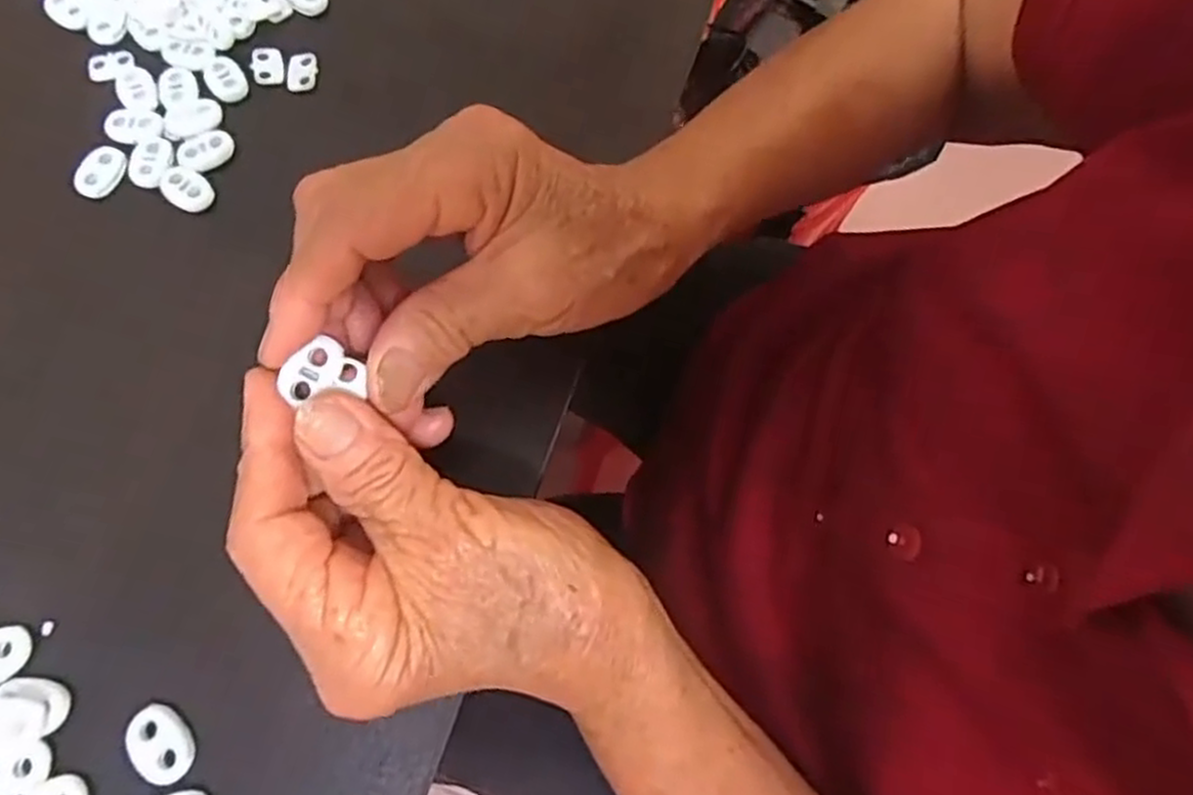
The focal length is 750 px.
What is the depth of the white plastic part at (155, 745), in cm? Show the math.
Endpoints: (160, 704), (161, 787)
Physical span ≈ 2.5 cm
Span in the image = √((161 - 160)² + (787 - 704)²) = 83 px
Distance from the camera = focal length × physical span / span in the image = 750 × 2.5 / 83 = 22.6 cm
